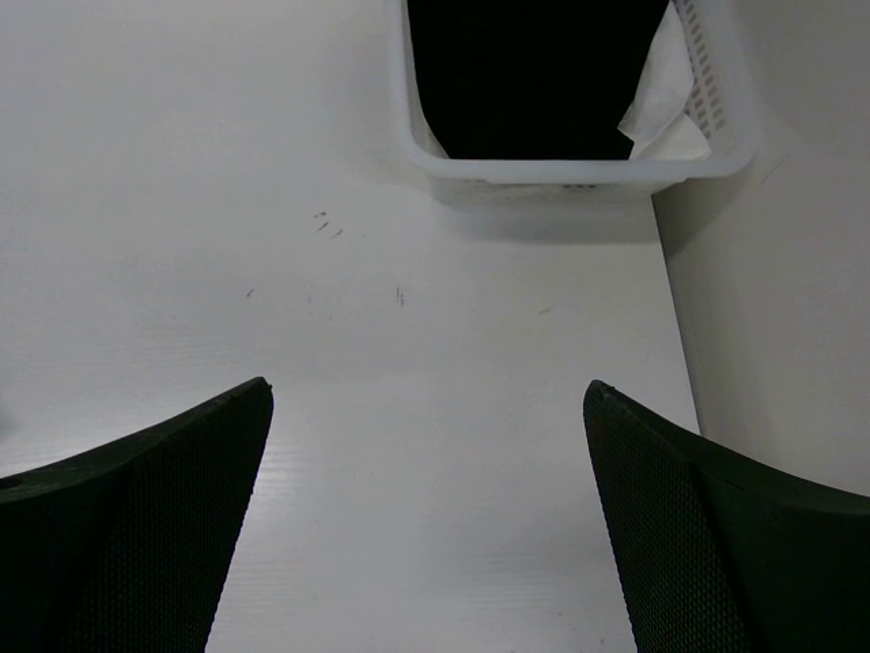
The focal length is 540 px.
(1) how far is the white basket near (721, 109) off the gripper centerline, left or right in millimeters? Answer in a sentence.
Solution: In the left-right direction, the white basket near (721, 109) is displaced from the claw by 222 mm to the right.
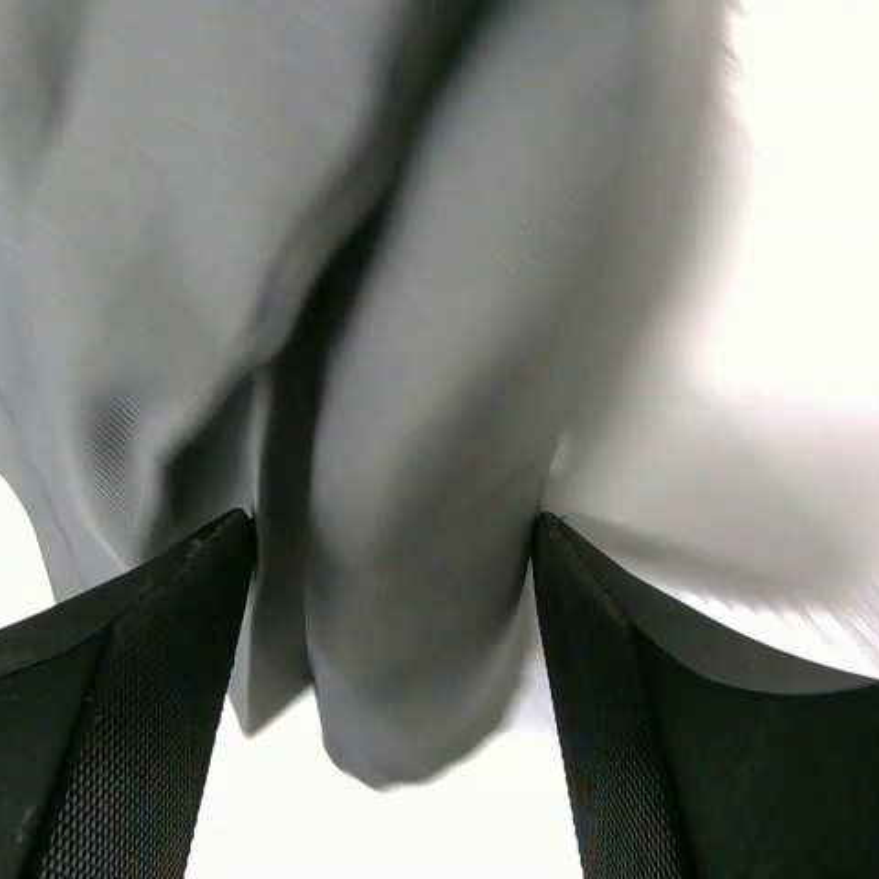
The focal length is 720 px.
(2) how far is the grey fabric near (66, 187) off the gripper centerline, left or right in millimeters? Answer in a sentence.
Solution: In the left-right direction, the grey fabric near (66, 187) is displaced from the claw by 58 mm to the left.
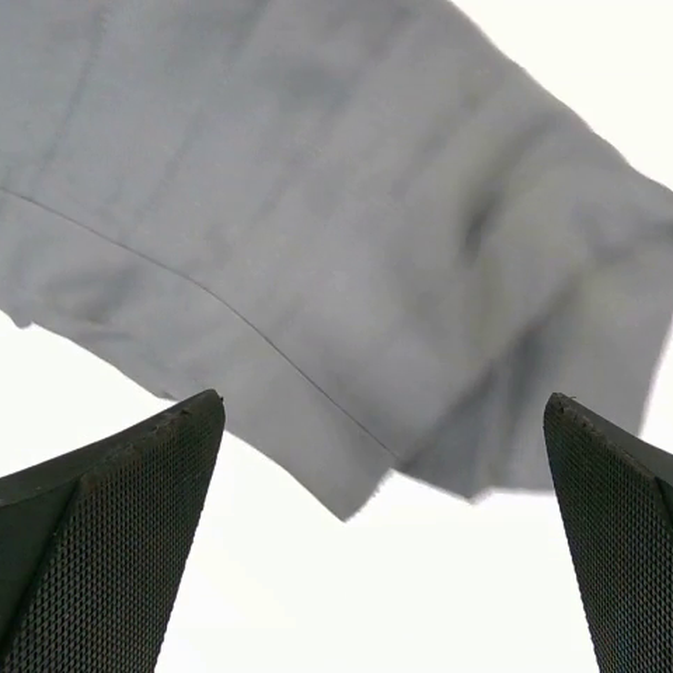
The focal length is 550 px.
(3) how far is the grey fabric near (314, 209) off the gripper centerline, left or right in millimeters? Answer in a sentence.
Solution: In the left-right direction, the grey fabric near (314, 209) is displaced from the claw by 38 mm to the left.
